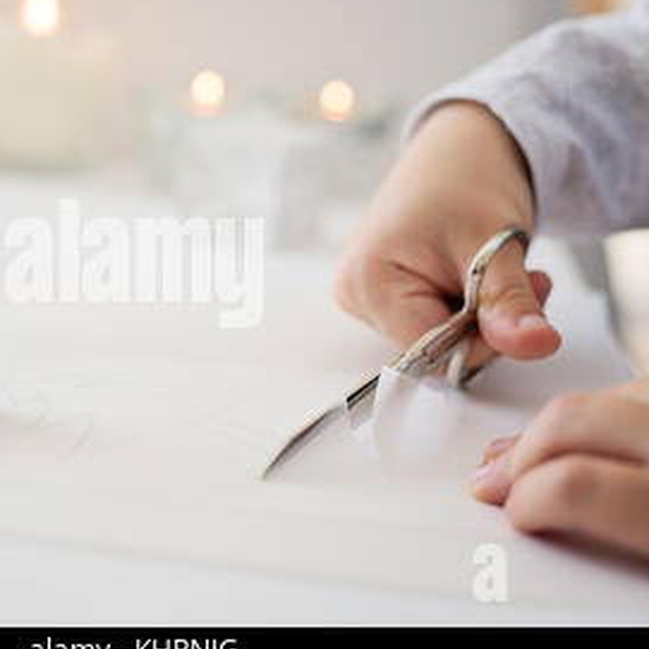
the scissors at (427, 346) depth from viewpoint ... 24.2 inches
